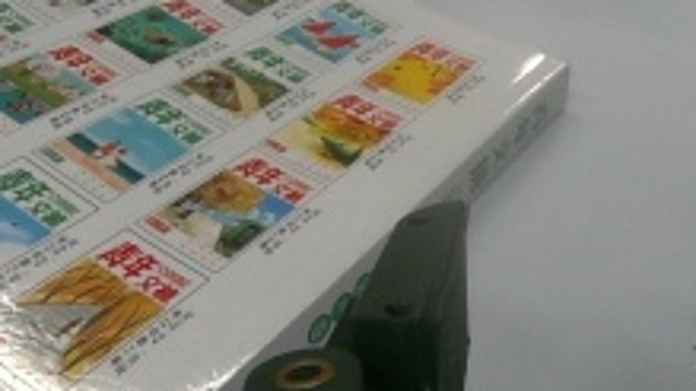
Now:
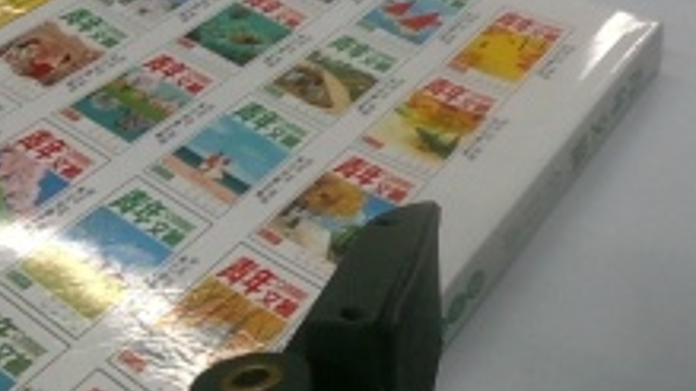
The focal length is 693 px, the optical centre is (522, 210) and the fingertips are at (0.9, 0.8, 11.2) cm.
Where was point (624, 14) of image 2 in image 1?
[535, 54]
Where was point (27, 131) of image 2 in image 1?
out of view
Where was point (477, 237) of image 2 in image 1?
[368, 241]
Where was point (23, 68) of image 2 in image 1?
out of view
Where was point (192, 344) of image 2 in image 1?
[57, 322]
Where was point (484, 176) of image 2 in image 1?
[383, 186]
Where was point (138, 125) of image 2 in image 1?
[32, 109]
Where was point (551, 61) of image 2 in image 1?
[460, 89]
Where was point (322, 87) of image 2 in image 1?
[232, 91]
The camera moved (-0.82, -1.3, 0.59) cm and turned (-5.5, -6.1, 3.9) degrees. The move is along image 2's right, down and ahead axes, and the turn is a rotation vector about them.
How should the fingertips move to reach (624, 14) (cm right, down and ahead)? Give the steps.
Match in image 1: (535, 54)
Lens distortion: small
Without the rotation = (535, 54) rotated by (5.5, 6.1, -3.9) degrees = (597, -22)
Parallax in y = -22 - 14 = -36 px
Pixels from centre = -22 - 210 = -232 px
Depth = (focal length · move down - pixels from centre · move ahead) / parallax = (693 · (-1.3) - (-232) · 0.59) / (-36) = (-900.9 - (-136.88)) / (-36) = -764.02 / (-36) = 21.2 cm
Right of the camera = (x - centre x) · depth / focal length = (624 - 522) · 21.2 / 693 = 3.1 cm
Down from the camera = (y - centre y) · depth / focal length = (14 - 210) · 21.2 / 693 = -6.0 cm
From the fingertips = (right, down, depth) - fingertips = (3.1, -6.0, 21.2) - (0.9, 0.8, 11.2) = (2.2, -6.8, 10.0) cm
Would closing now pinch that exact spot? no
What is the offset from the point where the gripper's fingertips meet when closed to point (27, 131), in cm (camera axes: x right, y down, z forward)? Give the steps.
Match in image 1: out of view, so can't triangulate
Depth by eye ≈ 17.4 cm
Right of the camera ≈ -12.6 cm
Down from the camera ≈ -2.0 cm
From the fingertips = (right, down, depth) - fingertips = (-12.6, -2.0, 17.4) - (0.9, 0.8, 11.2) = (-13.5, -2.8, 6.2) cm
Would closing now pinch that exact spot? no
